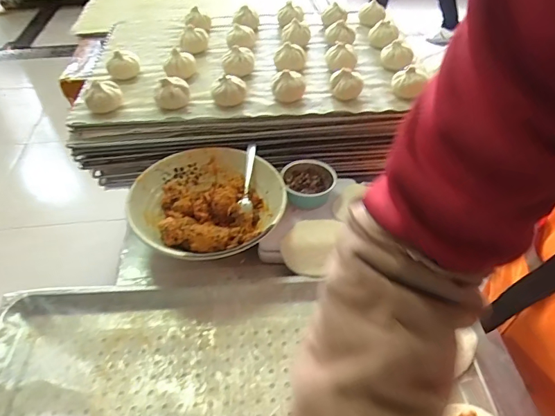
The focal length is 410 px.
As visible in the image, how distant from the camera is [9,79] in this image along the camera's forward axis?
2.092 metres

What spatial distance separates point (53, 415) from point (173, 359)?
0.135 metres

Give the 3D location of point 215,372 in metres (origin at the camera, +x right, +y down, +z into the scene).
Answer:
(-0.074, 0.194, 0.489)

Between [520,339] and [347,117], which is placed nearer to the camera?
[520,339]

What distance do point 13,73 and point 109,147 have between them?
1.921 m

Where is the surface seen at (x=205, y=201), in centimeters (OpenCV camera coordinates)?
(-10.2, -1.0, 58.3)

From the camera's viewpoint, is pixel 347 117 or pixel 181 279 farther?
pixel 347 117

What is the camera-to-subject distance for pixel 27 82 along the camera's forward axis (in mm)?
2127

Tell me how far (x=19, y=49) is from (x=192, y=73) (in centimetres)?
189.6

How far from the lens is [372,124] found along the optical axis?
674 mm

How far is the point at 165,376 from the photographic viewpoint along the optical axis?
0.483 m

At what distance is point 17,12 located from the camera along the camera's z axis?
2.192m

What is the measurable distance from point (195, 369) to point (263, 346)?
0.086 m

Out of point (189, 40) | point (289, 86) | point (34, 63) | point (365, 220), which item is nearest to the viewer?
point (365, 220)

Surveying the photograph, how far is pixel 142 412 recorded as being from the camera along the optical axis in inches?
17.87

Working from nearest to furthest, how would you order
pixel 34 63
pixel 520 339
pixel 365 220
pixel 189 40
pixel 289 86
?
pixel 365 220 → pixel 520 339 → pixel 289 86 → pixel 189 40 → pixel 34 63

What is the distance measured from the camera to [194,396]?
1.535 ft

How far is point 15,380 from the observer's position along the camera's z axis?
18.35 inches

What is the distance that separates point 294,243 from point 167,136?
261 mm

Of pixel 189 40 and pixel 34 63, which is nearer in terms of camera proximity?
pixel 189 40

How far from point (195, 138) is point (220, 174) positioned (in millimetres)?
69

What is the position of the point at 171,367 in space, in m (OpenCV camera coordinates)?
(-0.126, 0.189, 0.490)

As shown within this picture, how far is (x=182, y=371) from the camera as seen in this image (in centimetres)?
48.8
